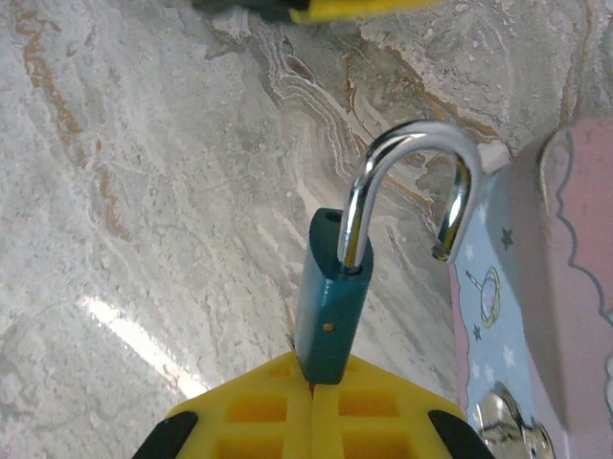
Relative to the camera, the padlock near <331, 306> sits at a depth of 61 mm.
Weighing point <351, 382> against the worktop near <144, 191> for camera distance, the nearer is point <351, 382>.
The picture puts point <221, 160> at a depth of 165 mm.
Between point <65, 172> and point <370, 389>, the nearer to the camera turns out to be point <370, 389>.
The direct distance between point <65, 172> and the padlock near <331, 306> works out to 159 mm.
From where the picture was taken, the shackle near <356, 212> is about 57 mm away.
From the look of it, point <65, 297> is 162 mm from the camera.
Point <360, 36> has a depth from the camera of 168 mm.
